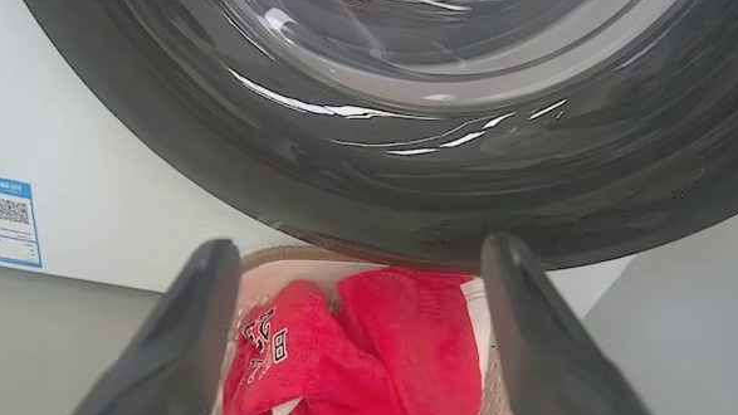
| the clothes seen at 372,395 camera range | 464 mm |
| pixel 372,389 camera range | 464 mm |
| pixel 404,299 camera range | 510 mm |
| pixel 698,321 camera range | 882 mm |
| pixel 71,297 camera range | 564 mm |
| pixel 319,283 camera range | 517 mm |
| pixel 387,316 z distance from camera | 496 mm |
